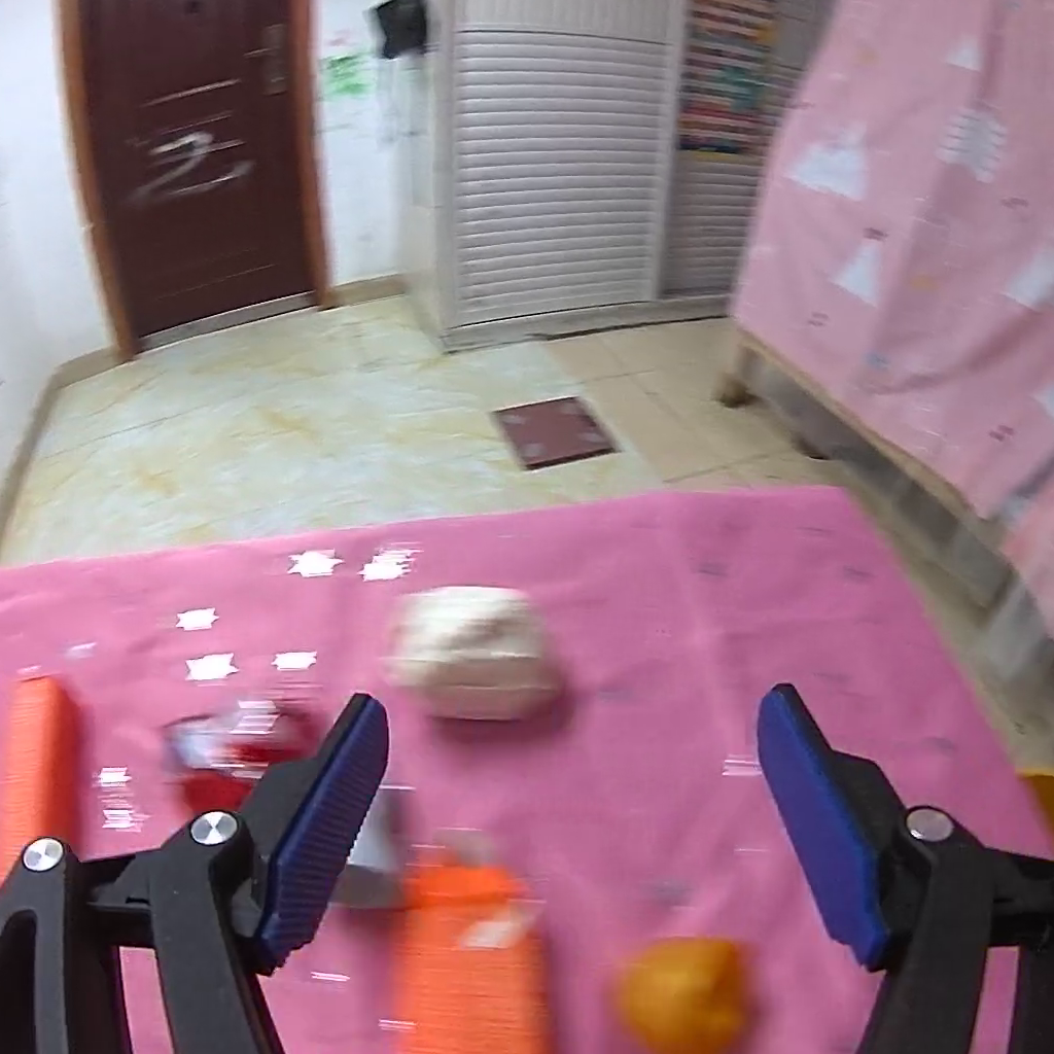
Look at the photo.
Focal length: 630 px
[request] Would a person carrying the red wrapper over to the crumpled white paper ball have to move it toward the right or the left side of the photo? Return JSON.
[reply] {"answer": "right"}
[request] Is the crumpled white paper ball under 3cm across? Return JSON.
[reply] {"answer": false}
